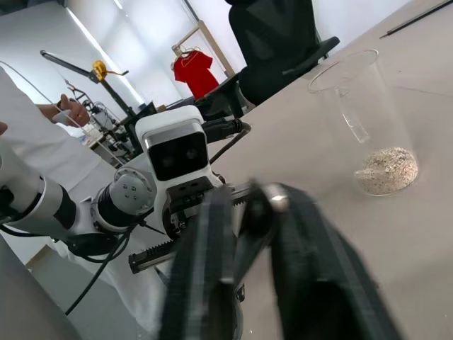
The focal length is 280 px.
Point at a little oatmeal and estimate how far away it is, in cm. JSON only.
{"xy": [387, 171], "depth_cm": 25.4}
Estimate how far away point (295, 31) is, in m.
1.01
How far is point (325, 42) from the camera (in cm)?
91.3
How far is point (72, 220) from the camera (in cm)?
32.9
